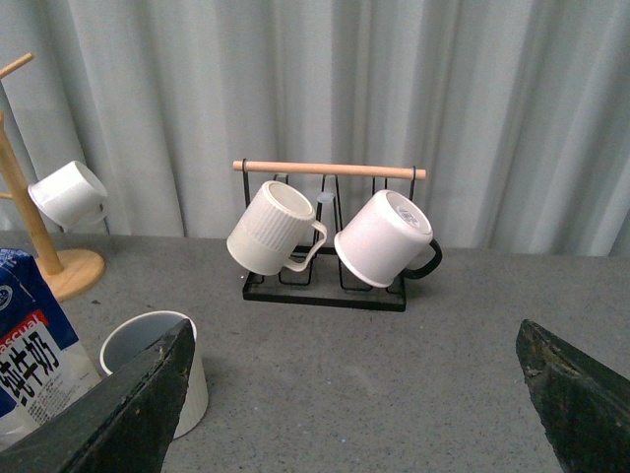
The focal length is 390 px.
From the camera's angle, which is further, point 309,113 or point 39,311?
point 309,113

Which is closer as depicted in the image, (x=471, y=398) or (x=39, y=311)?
(x=39, y=311)

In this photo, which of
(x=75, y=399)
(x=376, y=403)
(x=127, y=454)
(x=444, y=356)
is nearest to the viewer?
(x=127, y=454)

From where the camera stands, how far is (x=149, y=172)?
0.64 meters

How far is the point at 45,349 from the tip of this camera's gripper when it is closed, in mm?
297

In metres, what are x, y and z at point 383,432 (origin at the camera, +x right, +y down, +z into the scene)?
(0.066, 0.186, 0.379)

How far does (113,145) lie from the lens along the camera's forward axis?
1.986 feet

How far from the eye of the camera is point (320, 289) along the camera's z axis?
566 millimetres

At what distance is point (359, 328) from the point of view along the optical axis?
0.50 meters

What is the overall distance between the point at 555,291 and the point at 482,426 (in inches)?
11.32

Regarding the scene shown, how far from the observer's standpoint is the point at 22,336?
0.914 ft

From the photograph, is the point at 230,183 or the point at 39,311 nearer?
the point at 39,311

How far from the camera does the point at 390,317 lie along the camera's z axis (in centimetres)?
52.1

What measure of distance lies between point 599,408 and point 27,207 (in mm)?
636

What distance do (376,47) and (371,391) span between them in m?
0.47

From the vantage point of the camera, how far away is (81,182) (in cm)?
51.9

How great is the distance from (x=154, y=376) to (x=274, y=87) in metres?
0.57

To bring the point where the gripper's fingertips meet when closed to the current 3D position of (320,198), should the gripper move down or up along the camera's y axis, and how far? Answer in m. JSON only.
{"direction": "up", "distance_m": 0.074}

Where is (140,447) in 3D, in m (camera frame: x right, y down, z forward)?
(-0.034, 0.040, 0.075)

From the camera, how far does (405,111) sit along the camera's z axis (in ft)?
1.89

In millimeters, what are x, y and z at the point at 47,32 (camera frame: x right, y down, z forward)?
(-380, -297, 552)

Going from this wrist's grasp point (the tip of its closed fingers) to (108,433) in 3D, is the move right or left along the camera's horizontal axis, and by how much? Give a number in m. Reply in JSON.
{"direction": "left", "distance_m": 0.042}

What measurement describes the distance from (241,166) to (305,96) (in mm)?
153

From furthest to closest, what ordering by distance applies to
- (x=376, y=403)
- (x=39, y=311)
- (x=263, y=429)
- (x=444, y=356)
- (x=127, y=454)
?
1. (x=444, y=356)
2. (x=376, y=403)
3. (x=263, y=429)
4. (x=39, y=311)
5. (x=127, y=454)

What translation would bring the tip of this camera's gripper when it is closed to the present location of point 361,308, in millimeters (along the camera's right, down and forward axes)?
(55, 70, 436)

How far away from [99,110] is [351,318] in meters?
0.47

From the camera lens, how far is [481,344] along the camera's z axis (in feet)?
1.57
